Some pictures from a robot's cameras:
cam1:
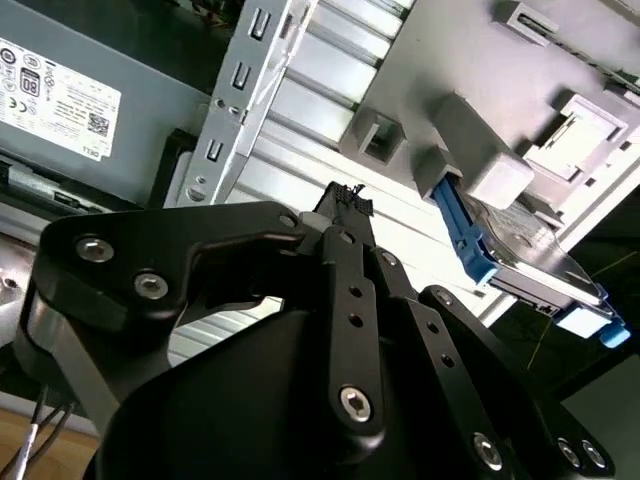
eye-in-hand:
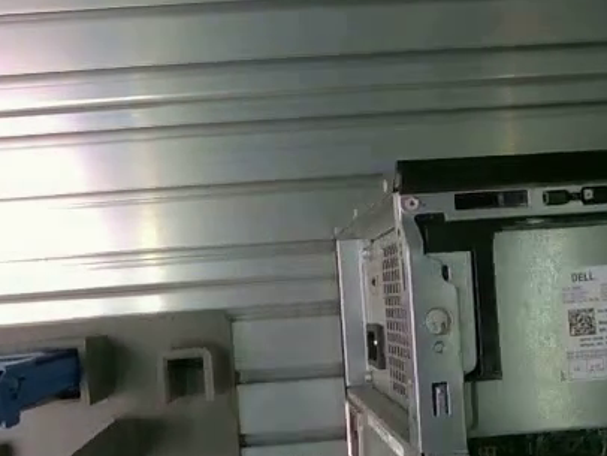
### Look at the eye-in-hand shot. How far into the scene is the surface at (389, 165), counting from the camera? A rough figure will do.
38 centimetres

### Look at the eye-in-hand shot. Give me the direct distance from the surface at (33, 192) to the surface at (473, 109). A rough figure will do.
28 centimetres

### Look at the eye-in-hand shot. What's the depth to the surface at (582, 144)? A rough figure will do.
40 centimetres

